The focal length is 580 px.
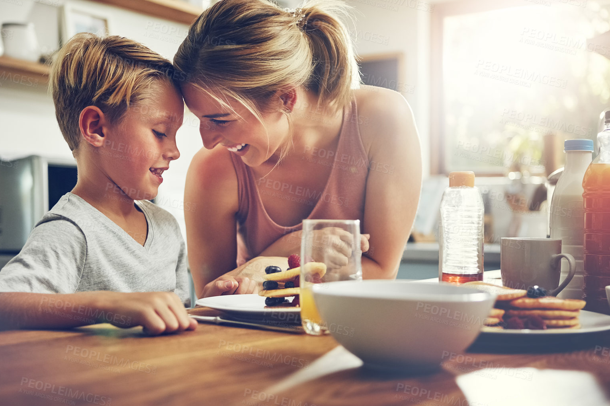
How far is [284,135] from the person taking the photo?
1.44 m

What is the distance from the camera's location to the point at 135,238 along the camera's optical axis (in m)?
1.20

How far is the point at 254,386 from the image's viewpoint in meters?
0.47

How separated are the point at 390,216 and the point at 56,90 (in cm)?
80

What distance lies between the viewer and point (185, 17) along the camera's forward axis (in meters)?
3.04

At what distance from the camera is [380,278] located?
1390mm

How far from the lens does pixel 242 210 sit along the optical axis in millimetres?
1529

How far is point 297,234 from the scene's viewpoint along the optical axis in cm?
143

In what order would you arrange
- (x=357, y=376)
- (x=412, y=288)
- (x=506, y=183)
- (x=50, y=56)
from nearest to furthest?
(x=357, y=376)
(x=412, y=288)
(x=50, y=56)
(x=506, y=183)

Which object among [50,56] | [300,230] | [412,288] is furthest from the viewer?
[50,56]

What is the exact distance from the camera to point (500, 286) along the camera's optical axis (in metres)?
0.80

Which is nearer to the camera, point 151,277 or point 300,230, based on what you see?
point 151,277

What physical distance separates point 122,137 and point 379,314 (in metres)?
0.81

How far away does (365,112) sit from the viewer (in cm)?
148

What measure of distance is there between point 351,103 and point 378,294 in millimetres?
1008

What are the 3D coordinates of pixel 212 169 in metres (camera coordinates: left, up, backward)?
(0.24, 0.09, -1.48)

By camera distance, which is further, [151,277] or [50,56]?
[50,56]

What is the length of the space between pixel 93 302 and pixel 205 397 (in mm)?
335

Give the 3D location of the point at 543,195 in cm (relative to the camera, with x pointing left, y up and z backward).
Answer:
(-120, 4, -292)

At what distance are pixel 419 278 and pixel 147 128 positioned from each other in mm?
1788

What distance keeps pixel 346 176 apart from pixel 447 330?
39.3 inches

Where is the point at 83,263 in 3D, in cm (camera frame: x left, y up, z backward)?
(40, -11, -104)

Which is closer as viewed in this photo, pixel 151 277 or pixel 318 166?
pixel 151 277
